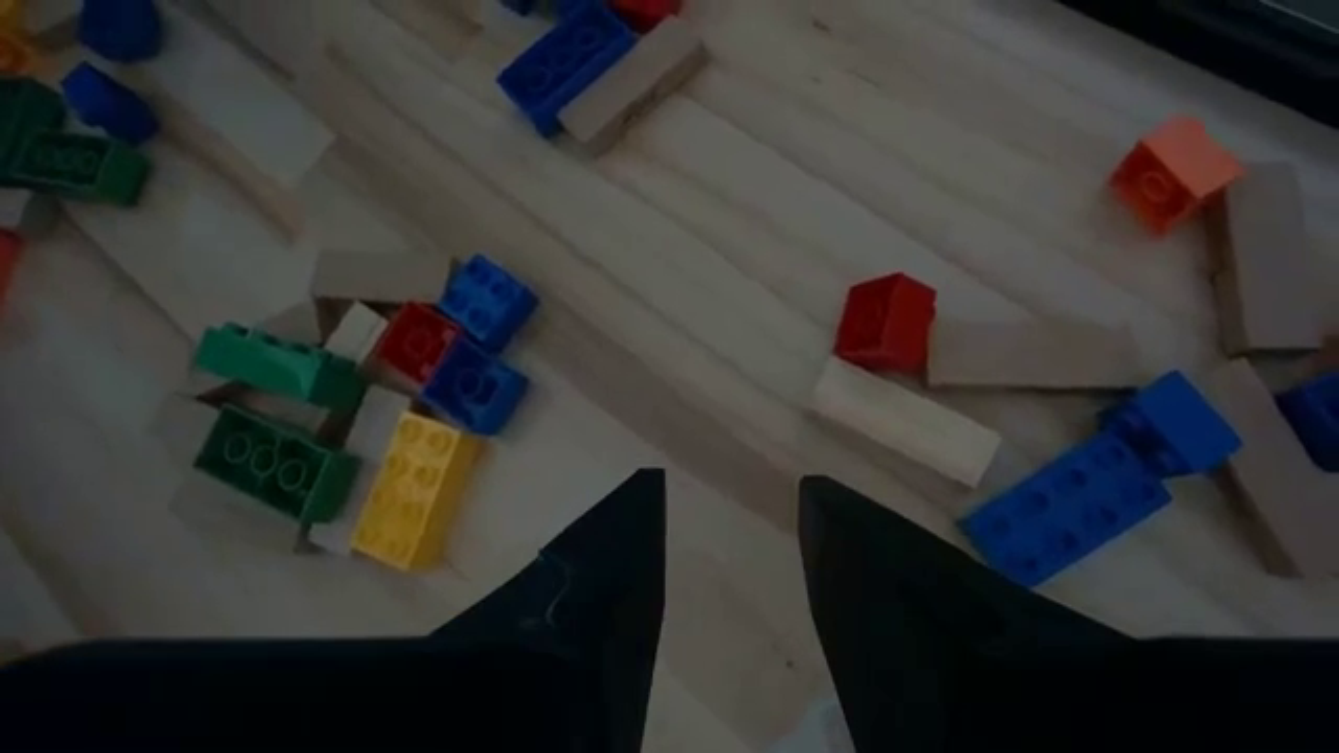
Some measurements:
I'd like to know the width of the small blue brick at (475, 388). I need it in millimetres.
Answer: 39 mm.
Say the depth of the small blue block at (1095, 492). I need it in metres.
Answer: 0.245 m.
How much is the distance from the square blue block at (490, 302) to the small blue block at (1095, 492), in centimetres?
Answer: 25.6 cm.
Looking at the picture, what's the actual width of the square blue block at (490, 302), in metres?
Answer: 0.039 m.
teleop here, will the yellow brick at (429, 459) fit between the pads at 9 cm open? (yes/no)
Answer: Yes.
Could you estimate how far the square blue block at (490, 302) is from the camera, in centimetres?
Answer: 30.9 cm.
